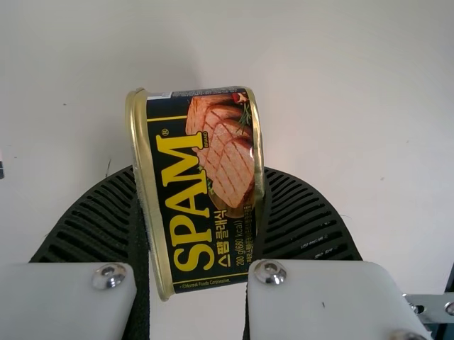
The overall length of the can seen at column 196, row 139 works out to 8.0 cm.
